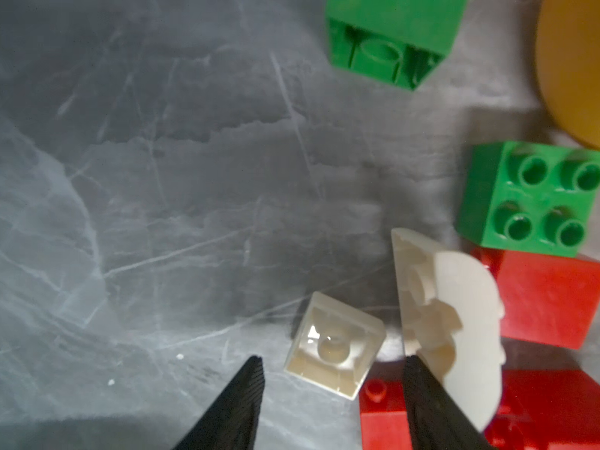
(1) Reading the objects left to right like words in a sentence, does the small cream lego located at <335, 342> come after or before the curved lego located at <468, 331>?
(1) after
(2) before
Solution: (2)
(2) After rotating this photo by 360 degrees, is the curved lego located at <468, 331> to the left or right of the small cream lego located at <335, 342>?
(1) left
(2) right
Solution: (2)
